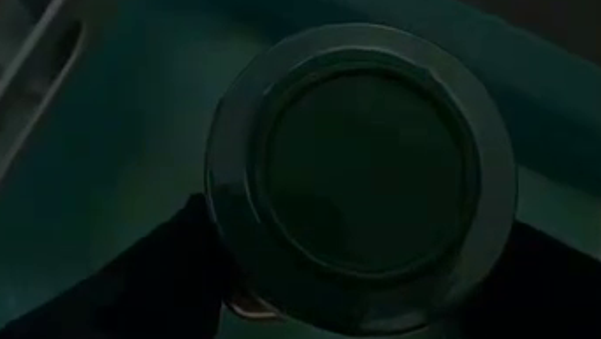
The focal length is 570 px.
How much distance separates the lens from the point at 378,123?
83 millimetres

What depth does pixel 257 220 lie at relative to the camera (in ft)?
0.257

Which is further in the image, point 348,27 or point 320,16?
point 320,16

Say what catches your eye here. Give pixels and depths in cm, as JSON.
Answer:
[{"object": "green-lidded jar", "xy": [361, 174], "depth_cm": 8.1}]

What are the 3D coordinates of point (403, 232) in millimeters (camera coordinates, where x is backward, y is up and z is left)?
(-80, -9, -14)

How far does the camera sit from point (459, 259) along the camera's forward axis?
0.081 meters

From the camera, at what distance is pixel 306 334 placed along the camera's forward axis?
0.637 ft

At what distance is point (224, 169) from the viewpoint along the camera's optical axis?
80mm

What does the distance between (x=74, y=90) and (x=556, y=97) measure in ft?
0.447

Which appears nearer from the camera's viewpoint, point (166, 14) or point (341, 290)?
point (341, 290)

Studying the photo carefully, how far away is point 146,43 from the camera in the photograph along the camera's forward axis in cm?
19.7

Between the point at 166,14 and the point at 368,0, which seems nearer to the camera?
the point at 368,0

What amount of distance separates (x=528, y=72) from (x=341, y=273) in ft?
0.376

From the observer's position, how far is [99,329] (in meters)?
0.060

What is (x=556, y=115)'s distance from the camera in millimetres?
175

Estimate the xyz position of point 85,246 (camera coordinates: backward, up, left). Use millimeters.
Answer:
(-189, -25, 71)

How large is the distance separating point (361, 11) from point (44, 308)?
0.132 meters

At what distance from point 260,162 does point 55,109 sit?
0.265 ft
